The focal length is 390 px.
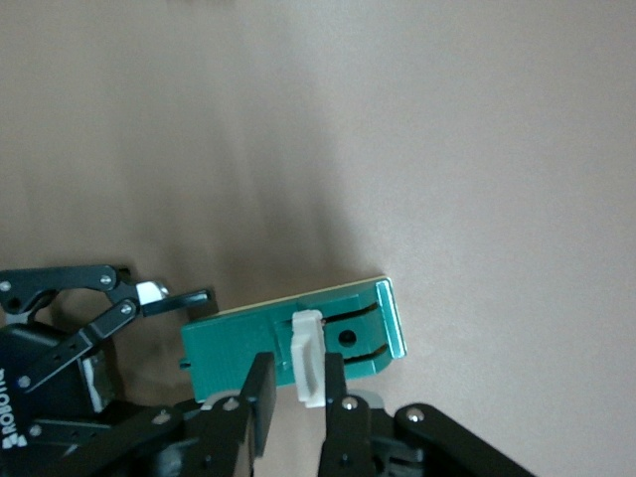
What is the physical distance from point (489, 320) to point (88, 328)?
226mm

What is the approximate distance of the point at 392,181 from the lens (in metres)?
0.24

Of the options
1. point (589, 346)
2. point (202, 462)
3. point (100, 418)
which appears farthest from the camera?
point (589, 346)

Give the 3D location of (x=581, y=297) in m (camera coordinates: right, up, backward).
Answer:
(0.157, -0.035, -0.229)

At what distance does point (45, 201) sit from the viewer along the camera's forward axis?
24.6 centimetres

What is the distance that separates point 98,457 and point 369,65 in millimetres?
233

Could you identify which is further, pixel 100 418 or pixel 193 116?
pixel 193 116

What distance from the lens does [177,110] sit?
0.797 feet

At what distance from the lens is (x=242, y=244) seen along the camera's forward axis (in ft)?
0.79

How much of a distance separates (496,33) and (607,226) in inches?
5.33

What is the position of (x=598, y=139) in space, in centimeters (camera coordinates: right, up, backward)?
(16.8, 6.1, -23.0)

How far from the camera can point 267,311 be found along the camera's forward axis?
0.21 metres

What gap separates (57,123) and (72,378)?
0.525 ft

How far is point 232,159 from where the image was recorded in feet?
0.79

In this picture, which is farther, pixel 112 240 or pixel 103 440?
pixel 112 240

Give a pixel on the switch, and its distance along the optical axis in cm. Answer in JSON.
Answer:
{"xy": [310, 360], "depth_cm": 15.4}

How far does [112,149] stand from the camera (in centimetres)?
24.4

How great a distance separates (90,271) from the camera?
204mm
